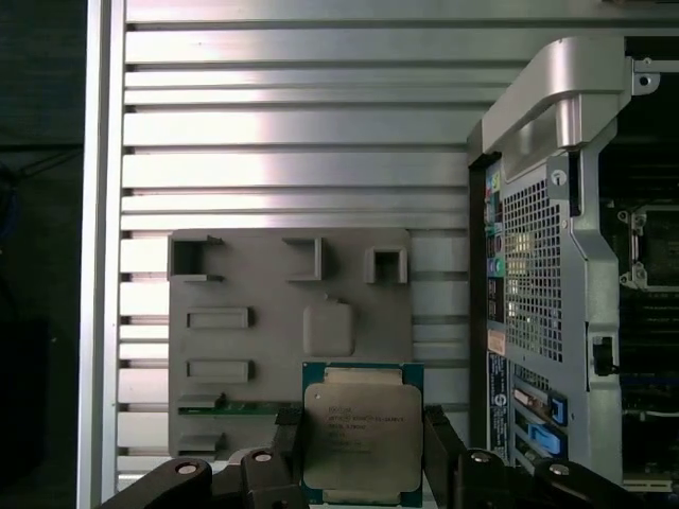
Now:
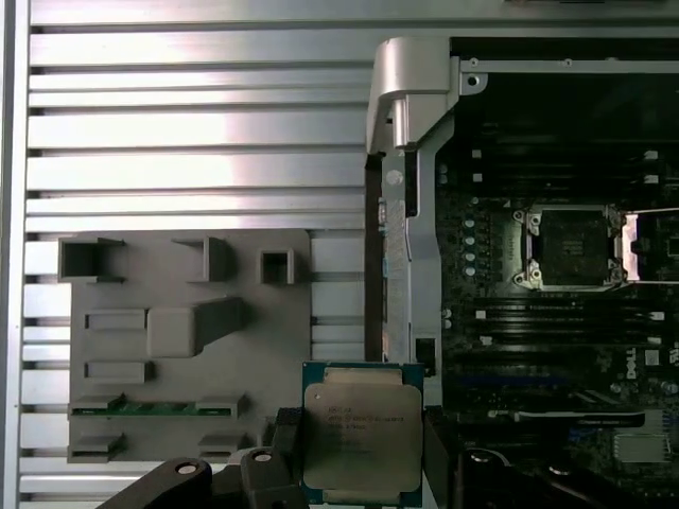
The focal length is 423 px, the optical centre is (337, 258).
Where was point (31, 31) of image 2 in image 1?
[126, 28]
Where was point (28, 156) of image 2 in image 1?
[123, 153]
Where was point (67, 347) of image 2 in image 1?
[164, 346]
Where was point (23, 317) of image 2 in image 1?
[119, 315]
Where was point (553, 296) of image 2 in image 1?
[657, 296]
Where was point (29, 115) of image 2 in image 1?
[124, 112]
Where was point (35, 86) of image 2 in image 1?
[131, 83]
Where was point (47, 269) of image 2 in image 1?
[144, 268]
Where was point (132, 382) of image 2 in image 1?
[234, 381]
